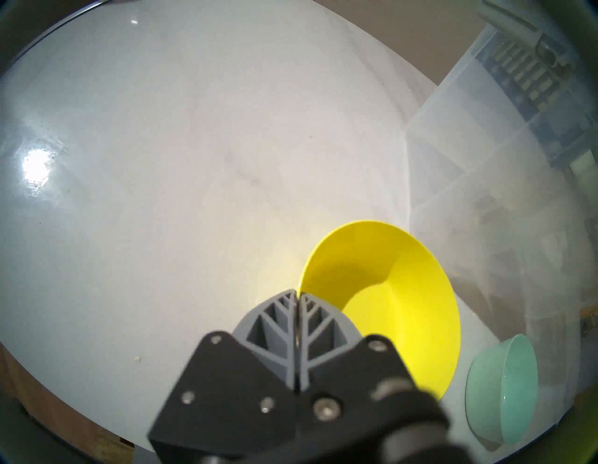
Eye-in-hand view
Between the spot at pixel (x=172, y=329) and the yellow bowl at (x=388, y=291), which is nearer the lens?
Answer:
Should be the spot at pixel (x=172, y=329).
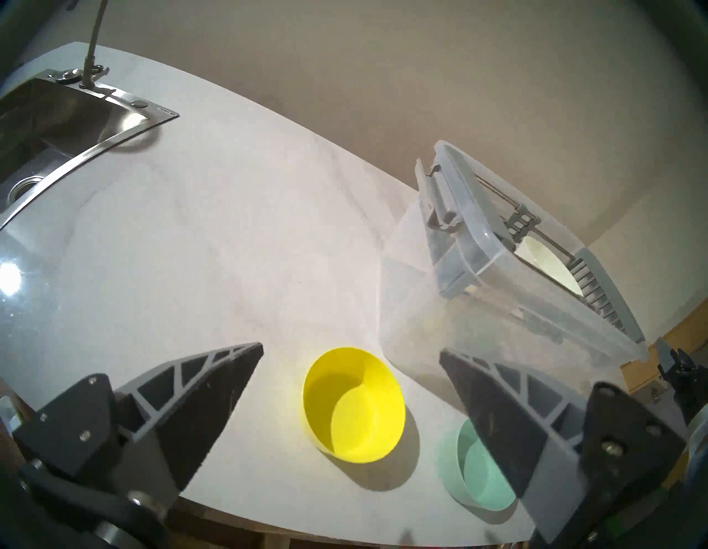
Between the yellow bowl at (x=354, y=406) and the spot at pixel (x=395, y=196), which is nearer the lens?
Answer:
Should be the yellow bowl at (x=354, y=406).
